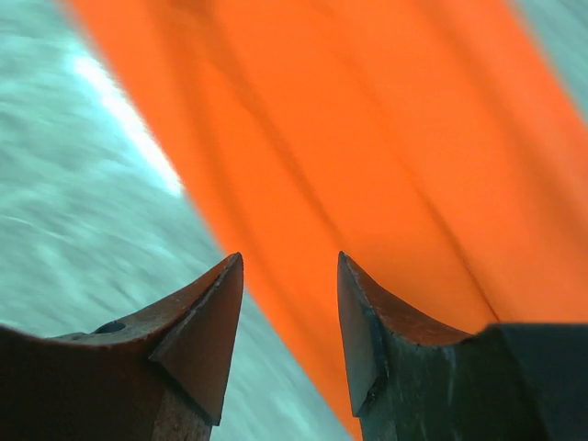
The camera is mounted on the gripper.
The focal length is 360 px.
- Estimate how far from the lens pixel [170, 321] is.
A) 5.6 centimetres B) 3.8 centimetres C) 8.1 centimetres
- C
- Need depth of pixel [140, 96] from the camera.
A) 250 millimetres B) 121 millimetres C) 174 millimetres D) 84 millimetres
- A
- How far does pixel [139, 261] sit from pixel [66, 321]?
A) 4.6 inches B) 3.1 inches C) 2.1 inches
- B
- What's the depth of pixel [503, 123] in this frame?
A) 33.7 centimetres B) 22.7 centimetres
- B
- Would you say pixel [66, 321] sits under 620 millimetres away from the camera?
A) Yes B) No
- A
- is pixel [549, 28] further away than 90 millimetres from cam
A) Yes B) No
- A
